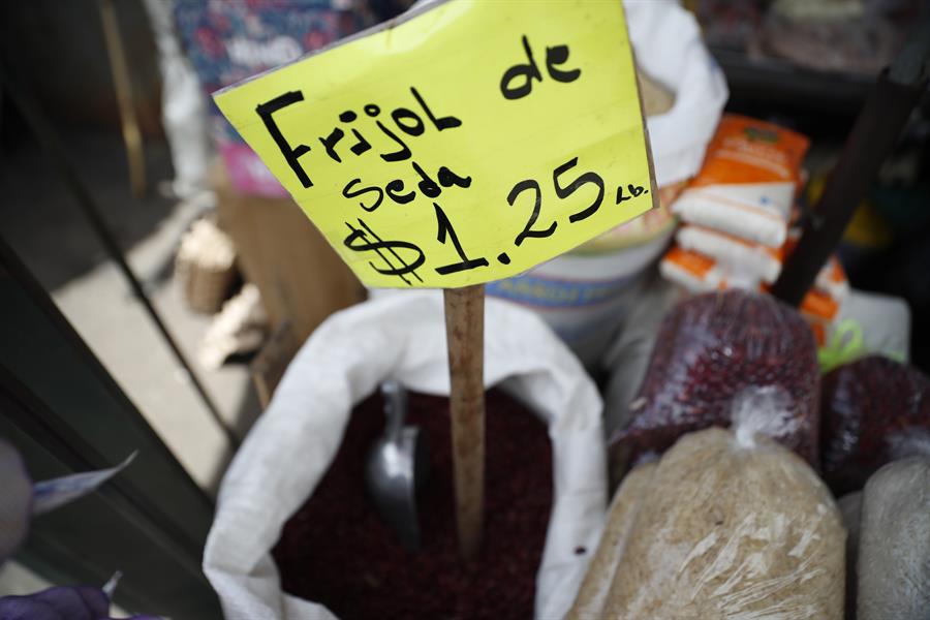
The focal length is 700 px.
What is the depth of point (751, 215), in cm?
76.8
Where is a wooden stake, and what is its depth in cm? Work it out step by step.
Position in the image: (467, 408)
Edges: (465, 288), (471, 559)
Apparent size = sqrt((471 - 465)**2 + (559 - 288)**2) = 271 px
Real size ~ 21.4 cm
Distance from the camera = focal length * real size / apparent size = 700 * 21.4 / 271 = 55.3 cm
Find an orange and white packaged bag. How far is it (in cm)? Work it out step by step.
Position in the image: (746, 181)
Edges: (716, 229), (780, 127)
Apparent size = sqrt((780 - 716)**2 + (229 - 127)**2) = 120 px
Real size ~ 14.0 cm
Distance from the camera = focal length * real size / apparent size = 700 * 14.0 / 120 = 81.7 cm
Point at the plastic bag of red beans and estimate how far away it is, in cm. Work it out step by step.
Position in the image: (722, 372)
Edges: (611, 440), (813, 337)
Apparent size = sqrt((813 - 611)**2 + (440 - 337)**2) = 227 px
Real size ~ 21.5 cm
Distance from the camera = focal length * real size / apparent size = 700 * 21.5 / 227 = 66.3 cm
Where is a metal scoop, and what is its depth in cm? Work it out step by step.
Position in the image: (397, 468)
Edges: (393, 381), (407, 549)
Apparent size = sqrt((407 - 393)**2 + (549 - 381)**2) = 169 px
Real size ~ 16.7 cm
Distance from the camera = focal length * real size / apparent size = 700 * 16.7 / 169 = 69.2 cm
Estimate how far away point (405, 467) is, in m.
0.684
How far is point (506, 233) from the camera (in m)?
0.435
